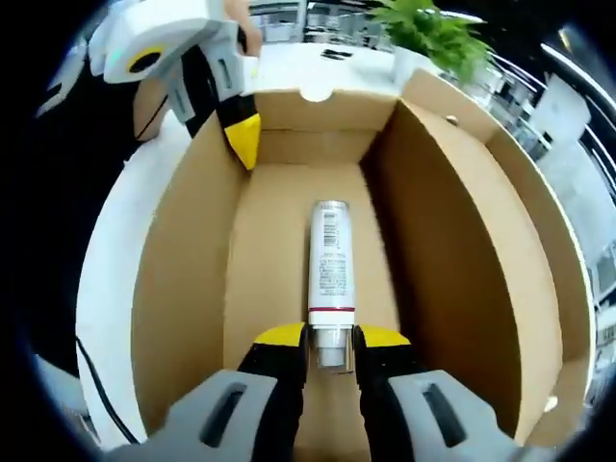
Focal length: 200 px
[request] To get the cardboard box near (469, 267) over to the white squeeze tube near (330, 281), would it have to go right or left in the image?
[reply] Left.
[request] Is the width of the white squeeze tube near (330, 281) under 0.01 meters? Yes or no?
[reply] No.
